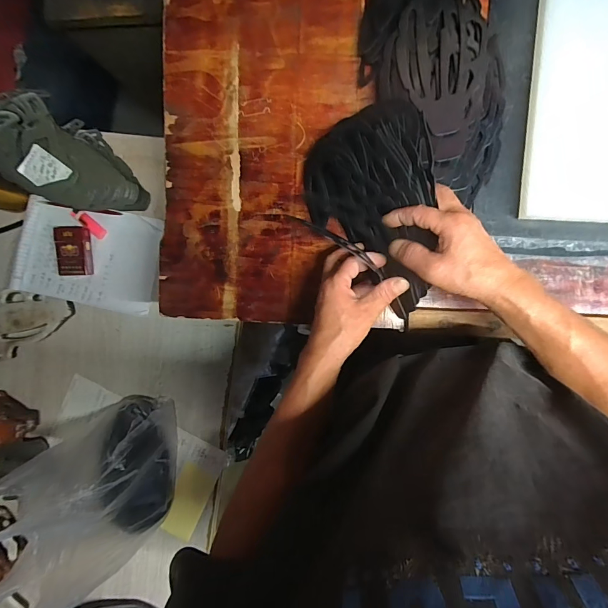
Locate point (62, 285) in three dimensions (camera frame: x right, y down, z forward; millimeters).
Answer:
(-462, -35, 682)

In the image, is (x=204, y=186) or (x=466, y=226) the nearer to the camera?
(x=466, y=226)

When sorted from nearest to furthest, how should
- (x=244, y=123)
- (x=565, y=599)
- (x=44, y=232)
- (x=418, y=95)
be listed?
(x=565, y=599) → (x=418, y=95) → (x=244, y=123) → (x=44, y=232)

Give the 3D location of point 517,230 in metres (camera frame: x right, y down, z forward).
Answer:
(0.282, -0.097, 0.469)

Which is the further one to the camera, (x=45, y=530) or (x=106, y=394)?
(x=106, y=394)

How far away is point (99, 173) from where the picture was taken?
0.549 m

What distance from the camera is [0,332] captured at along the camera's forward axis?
2.307 feet

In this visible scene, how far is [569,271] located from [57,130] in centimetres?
73.9

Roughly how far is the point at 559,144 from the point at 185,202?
50.6 cm

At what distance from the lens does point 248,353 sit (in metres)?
1.037

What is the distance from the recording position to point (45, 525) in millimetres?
503

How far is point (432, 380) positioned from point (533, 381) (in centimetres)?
8.6

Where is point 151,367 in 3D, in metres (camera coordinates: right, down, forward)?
(-0.301, 0.125, 0.701)

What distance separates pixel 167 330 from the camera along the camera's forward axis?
690 millimetres

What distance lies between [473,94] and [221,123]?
1.097ft

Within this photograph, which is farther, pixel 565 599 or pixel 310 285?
pixel 310 285

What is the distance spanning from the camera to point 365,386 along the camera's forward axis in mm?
372

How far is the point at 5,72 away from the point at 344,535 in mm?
1788

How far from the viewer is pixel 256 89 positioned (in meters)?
0.503

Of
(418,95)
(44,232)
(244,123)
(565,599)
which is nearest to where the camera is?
(565,599)

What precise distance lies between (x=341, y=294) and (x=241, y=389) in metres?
0.700

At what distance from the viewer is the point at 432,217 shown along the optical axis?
1.204ft

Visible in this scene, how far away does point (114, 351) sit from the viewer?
707mm
